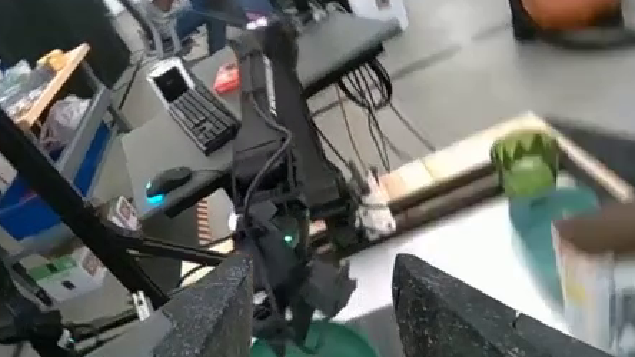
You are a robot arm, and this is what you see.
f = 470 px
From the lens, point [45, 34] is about 3.91 m away.
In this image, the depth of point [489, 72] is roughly 2.64 m.
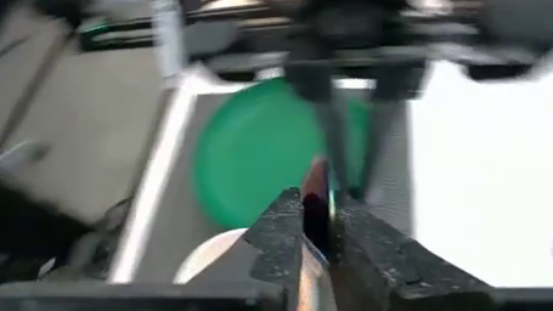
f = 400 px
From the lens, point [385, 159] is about 0.54 m away.
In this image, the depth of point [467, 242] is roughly 0.46 m.
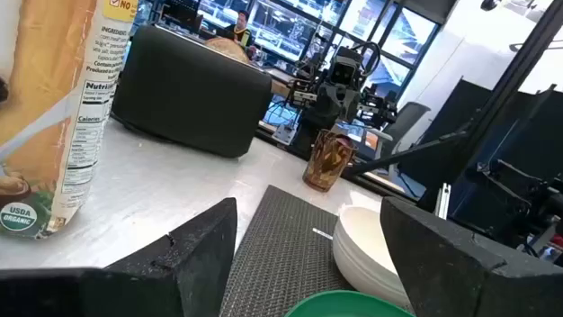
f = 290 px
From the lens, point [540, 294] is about 0.05 m away.
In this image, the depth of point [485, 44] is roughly 3.30 m.
